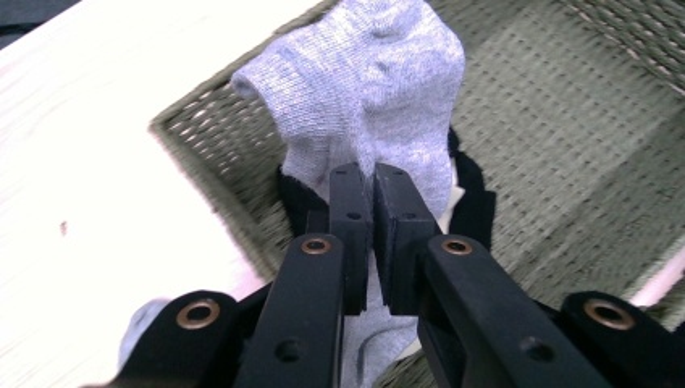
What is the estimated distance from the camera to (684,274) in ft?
0.80

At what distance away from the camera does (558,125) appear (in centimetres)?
31.5

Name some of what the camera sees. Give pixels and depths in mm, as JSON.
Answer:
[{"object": "grey sock", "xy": [372, 104], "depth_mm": 113}, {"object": "green woven basket", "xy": [582, 146], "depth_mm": 308}]

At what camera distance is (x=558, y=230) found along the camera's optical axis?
0.29 m

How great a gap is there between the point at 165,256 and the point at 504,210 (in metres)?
0.29

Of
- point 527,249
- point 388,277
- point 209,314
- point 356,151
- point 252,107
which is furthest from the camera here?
point 527,249

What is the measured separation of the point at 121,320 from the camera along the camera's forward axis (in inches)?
11.25

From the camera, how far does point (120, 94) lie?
347 mm

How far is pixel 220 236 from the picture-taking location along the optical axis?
0.996 feet

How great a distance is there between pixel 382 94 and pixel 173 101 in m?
0.30

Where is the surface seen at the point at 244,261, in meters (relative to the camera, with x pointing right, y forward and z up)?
(-0.082, 0.297, -0.058)

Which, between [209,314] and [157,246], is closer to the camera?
[209,314]

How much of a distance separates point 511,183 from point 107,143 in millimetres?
374

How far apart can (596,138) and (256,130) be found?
0.977ft

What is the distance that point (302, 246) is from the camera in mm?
76

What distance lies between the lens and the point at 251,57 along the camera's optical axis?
217 millimetres

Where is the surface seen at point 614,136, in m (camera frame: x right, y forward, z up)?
(0.245, 0.310, 0.051)

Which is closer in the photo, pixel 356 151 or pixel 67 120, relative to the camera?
pixel 356 151
